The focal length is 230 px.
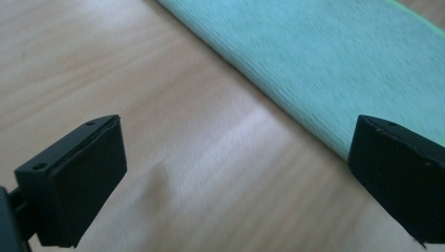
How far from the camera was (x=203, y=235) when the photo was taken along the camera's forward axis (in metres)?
0.107

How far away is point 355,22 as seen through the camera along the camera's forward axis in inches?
6.34

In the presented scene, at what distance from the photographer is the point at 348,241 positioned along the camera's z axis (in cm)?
10.6

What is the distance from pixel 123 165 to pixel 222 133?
58mm

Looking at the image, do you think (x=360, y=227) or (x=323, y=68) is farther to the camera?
(x=323, y=68)

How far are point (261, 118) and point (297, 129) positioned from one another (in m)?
0.021

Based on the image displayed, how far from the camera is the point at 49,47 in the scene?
0.506 feet

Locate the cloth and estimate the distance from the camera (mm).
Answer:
[336,58], 149 mm

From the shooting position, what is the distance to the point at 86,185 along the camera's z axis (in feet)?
0.211

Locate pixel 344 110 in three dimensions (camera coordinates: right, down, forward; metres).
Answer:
(0.071, -0.009, 0.132)

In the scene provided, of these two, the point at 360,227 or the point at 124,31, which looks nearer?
the point at 360,227

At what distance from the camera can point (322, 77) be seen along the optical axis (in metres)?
0.143

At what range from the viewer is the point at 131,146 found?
125 mm

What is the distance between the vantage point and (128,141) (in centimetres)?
12.6

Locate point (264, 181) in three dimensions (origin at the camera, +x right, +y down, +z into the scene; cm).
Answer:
(2.1, 2.8, 11.7)

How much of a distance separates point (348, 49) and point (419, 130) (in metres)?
0.065

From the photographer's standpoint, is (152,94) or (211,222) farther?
(152,94)

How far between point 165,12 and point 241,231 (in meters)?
0.157
